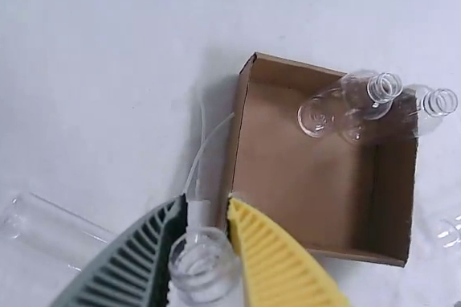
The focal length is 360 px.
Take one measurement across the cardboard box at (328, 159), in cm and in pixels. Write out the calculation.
True span: about 16.0 cm
Opposite edges: (229, 144), (413, 173)
Span in pixels = sqrt((413 - 229)^2 + (173 - 144)^2) = 186 px
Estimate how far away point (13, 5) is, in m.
0.29
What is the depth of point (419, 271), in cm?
37.6
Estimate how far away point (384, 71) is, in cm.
39.4
